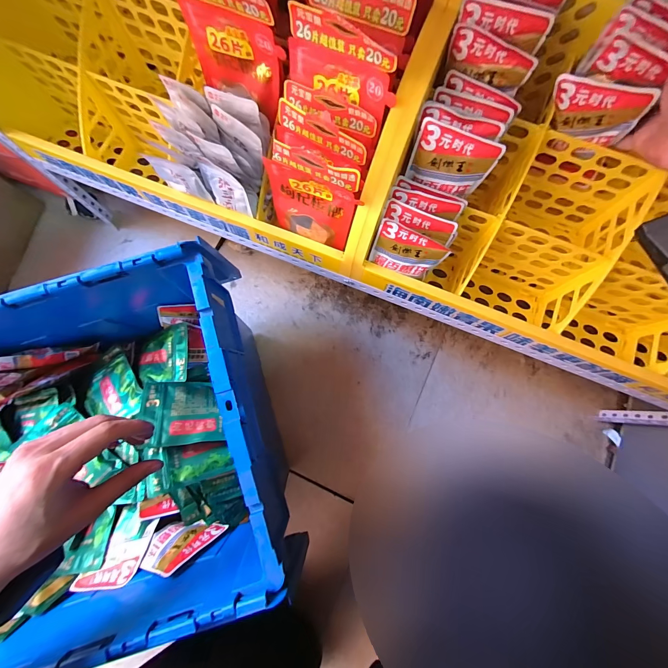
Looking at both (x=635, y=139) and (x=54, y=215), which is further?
(x=54, y=215)

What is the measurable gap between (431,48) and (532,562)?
2.774 ft

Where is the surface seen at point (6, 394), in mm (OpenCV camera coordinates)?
(-495, 91, 451)

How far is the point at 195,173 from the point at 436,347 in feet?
1.931

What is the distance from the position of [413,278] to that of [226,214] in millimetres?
314

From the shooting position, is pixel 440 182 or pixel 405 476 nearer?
pixel 440 182

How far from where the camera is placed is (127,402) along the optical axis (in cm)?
47.2

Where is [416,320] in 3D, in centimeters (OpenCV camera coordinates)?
(20.2, -3.2, 72.8)

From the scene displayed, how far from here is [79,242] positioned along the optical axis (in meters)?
0.809

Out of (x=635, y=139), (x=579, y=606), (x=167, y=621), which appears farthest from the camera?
(x=579, y=606)

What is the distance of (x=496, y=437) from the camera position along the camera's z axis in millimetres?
681

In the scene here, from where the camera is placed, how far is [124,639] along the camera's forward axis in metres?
0.296

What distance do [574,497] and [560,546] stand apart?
0.341ft

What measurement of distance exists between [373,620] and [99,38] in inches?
43.01

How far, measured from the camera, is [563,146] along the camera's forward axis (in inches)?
15.45

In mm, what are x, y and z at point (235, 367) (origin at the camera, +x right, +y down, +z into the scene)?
(-122, 42, 372)

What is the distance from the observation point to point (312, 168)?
1.139 ft

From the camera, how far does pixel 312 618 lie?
22.30 inches

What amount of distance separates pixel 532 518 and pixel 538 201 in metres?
0.610

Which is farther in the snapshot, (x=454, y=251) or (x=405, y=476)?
(x=405, y=476)

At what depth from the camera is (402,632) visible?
0.543 metres

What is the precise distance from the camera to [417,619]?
1.808 feet

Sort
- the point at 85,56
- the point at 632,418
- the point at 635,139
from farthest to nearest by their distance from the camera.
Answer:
1. the point at 632,418
2. the point at 85,56
3. the point at 635,139
